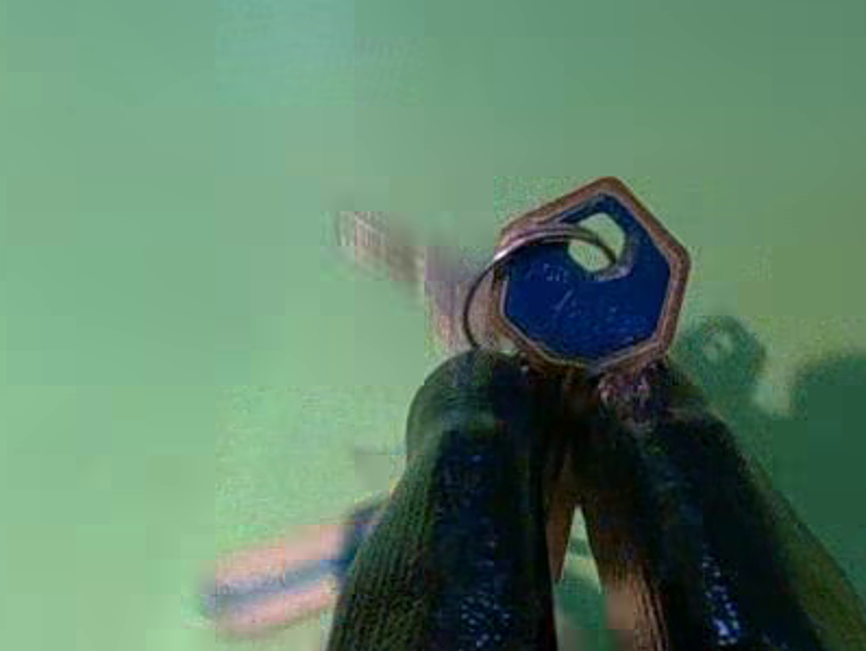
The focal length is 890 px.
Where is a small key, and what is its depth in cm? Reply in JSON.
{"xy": [603, 318], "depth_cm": 9.5}
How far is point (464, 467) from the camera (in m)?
0.074
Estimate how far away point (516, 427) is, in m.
0.083
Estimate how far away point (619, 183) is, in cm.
10.0
